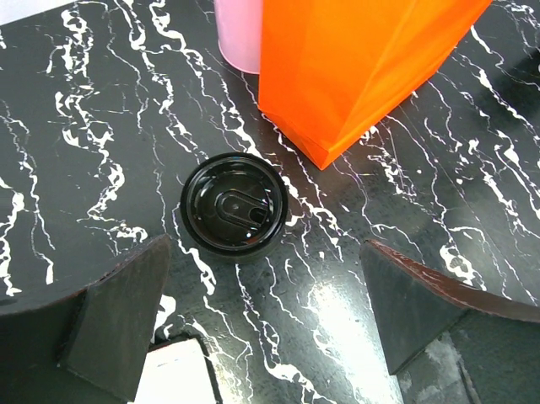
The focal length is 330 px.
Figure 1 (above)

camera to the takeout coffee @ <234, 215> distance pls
approx. 28.7 centimeters
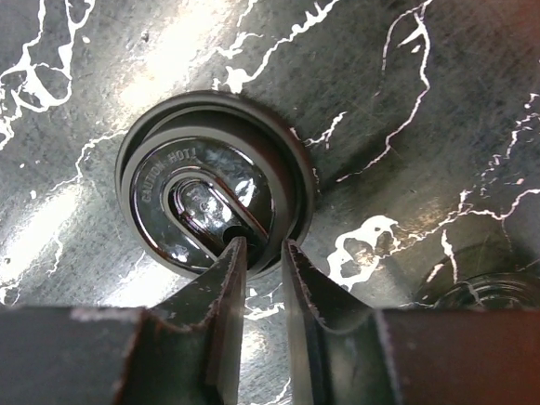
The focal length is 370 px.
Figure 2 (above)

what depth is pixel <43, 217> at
approx. 18.5 centimeters
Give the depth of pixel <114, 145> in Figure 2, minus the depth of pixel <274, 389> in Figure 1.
-15.1 centimeters
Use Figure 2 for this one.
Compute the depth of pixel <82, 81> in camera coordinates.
approx. 15.3 centimeters
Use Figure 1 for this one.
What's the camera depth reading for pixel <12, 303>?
approx. 7.4 centimeters
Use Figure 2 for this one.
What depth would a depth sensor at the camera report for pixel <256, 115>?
approx. 14.6 centimeters
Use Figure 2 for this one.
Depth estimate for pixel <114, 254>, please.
approx. 18.8 centimeters
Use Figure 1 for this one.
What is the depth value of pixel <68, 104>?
approx. 39.1 centimeters
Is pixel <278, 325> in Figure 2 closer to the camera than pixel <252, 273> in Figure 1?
yes
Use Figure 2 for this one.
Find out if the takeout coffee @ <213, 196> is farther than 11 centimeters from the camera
yes
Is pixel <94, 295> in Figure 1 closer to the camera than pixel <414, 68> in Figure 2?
yes
